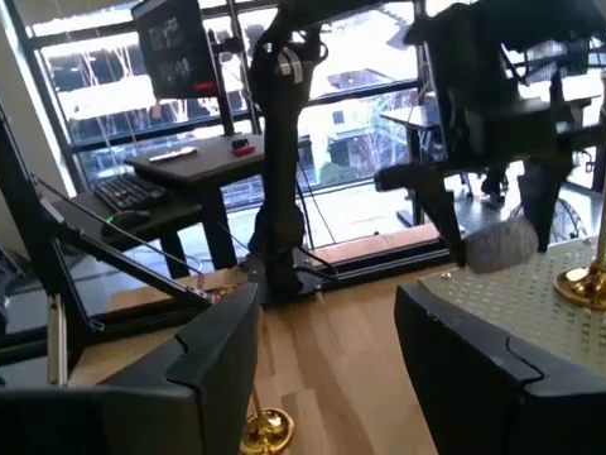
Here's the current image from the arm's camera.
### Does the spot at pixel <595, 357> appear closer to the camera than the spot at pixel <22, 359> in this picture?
yep

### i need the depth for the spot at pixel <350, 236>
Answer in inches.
119.0 in

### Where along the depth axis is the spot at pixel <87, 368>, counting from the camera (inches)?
25.4 in

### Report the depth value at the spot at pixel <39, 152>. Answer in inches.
123.1 in

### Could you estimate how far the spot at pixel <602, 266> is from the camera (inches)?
14.5 in

